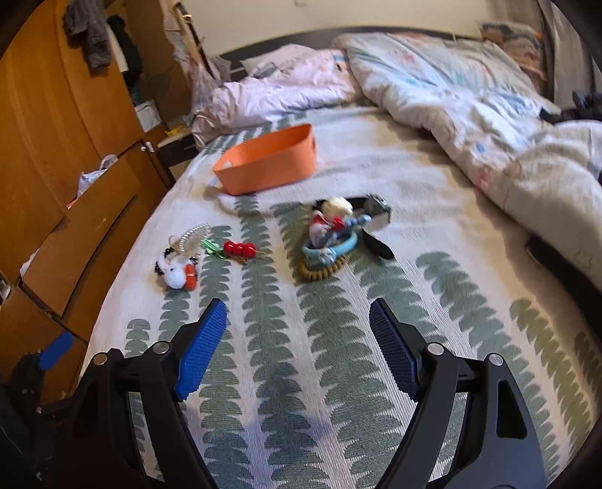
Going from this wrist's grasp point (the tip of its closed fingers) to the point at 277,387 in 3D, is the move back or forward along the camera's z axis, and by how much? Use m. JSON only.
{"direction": "forward", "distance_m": 0.042}

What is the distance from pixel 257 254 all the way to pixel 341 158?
0.257 meters

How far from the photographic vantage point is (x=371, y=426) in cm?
12.3

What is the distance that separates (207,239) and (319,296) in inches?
8.82

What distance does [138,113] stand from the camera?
1193mm

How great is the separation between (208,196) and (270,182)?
0.147 metres

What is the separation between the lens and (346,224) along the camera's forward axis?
25.3cm

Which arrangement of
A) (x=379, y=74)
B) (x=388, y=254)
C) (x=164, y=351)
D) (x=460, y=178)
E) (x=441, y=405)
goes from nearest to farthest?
1. (x=441, y=405)
2. (x=164, y=351)
3. (x=388, y=254)
4. (x=460, y=178)
5. (x=379, y=74)

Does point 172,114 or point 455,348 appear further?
point 172,114

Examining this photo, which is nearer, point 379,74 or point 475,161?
point 475,161

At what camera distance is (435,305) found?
179 millimetres

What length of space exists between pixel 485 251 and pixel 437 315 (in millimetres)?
114

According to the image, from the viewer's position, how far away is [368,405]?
134 mm

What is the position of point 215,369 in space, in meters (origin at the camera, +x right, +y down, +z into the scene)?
(-0.083, 0.130, 0.200)

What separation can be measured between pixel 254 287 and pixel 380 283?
0.140 meters

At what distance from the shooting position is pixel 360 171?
0.385 m

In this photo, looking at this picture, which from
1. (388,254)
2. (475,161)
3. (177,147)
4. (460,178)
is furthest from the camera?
(177,147)

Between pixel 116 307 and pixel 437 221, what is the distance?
0.487 meters

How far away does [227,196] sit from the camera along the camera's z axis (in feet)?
1.410

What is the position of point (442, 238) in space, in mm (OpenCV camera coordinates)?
(169, -3, 234)

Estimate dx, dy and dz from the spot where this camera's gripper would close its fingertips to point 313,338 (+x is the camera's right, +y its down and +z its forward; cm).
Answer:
(1.3, 5.0, 6.4)

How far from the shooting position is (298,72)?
796mm

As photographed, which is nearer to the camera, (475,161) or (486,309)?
(486,309)

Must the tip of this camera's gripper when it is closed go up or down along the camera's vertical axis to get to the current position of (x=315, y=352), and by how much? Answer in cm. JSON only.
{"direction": "down", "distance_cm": 5.8}

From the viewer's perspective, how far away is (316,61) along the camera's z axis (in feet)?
2.632

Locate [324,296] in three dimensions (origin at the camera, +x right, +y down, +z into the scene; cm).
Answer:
(2.6, 5.3, 22.0)

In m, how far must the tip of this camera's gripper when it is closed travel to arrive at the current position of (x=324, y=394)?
0.089
